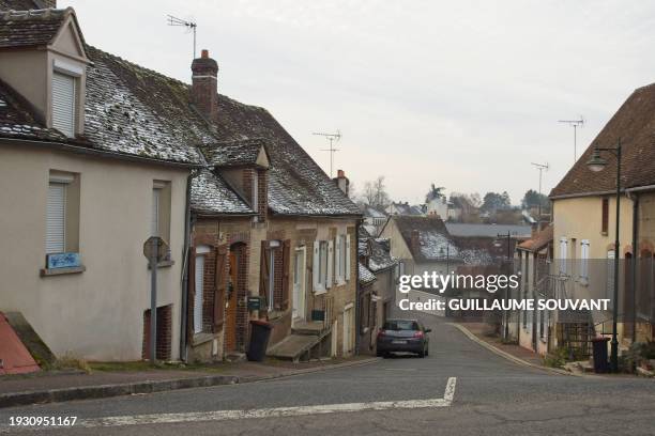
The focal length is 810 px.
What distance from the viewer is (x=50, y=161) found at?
12.5m

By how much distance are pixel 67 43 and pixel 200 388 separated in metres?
6.02

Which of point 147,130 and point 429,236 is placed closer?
point 147,130

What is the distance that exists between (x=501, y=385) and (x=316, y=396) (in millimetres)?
3792

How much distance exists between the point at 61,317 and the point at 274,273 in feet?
34.4

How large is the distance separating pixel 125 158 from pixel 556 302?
2088cm

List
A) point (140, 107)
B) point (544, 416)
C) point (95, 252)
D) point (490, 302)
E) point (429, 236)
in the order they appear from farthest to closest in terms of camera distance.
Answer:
point (429, 236) → point (490, 302) → point (140, 107) → point (95, 252) → point (544, 416)

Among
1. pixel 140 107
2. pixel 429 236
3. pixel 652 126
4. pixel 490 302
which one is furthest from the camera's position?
pixel 429 236

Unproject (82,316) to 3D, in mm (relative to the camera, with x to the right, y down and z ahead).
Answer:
(-4063, 1645, 13531)

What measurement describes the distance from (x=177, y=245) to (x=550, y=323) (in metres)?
19.6

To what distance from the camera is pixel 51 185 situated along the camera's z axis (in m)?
13.0

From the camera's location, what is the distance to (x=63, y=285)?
42.4 feet

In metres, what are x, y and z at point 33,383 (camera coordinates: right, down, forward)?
(-3.70, 2.08, 10.27)

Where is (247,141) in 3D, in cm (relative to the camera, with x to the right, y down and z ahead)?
(-206, -198, 2108)

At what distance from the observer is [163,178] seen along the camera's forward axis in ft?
52.6

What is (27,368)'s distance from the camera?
11.1 m

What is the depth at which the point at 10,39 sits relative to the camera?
505 inches

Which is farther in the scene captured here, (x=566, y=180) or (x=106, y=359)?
(x=566, y=180)

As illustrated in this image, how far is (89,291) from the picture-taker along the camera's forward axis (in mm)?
13727

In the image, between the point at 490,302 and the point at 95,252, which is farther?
the point at 490,302

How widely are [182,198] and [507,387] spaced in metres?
7.73

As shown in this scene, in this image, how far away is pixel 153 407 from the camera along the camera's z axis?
9.84 m

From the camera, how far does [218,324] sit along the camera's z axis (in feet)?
62.0
